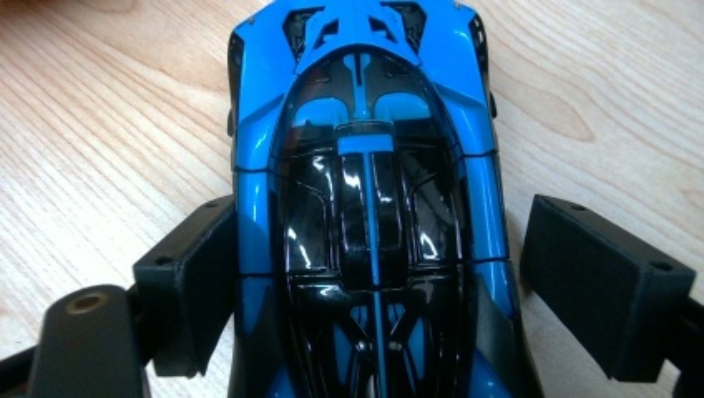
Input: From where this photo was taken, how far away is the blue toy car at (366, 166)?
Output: Relative to the camera, the blue toy car at (366, 166) sits at a depth of 7.5 cm.
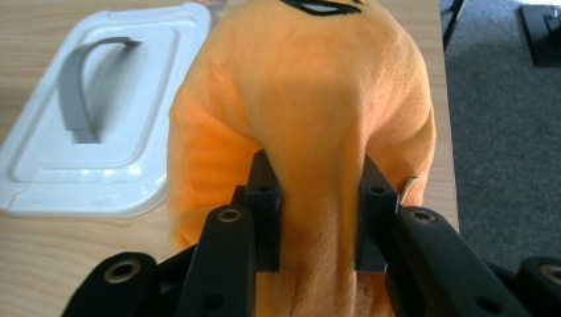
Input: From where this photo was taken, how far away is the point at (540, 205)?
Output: Relative to the camera, the point at (540, 205) sits at a depth of 73.0 cm.
